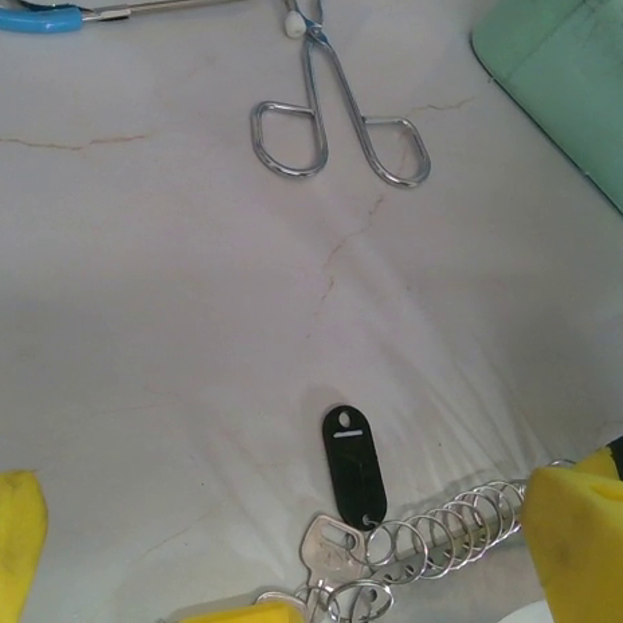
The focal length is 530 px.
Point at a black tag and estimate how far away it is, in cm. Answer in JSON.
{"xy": [355, 458], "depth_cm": 21.2}
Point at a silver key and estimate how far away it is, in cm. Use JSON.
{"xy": [330, 549], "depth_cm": 19.6}
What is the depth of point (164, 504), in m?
0.18
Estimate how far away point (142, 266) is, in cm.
21.3
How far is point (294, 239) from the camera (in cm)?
24.8
